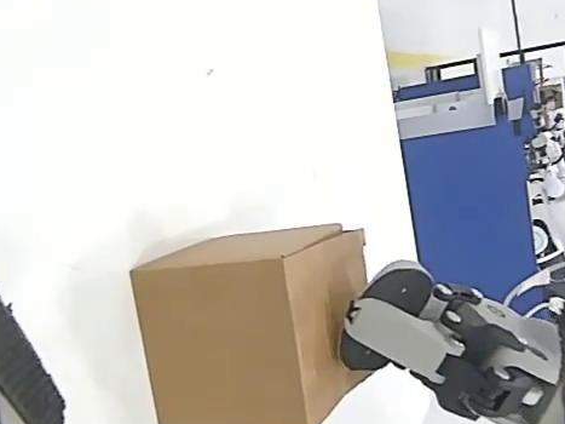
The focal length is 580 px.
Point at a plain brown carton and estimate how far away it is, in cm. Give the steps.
Location: (237, 316)
Endpoints: (144, 348), (342, 327)
Size in the image = sqrt((342 - 144)^2 + (348 - 327)^2) = 199 px
True size: about 9.4 cm
Depth = focal length * true size / size in the image = 580 * 9.4 / 199 = 27.4 cm
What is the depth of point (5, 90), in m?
0.217
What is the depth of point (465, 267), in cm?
135.4
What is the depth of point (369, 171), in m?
0.638
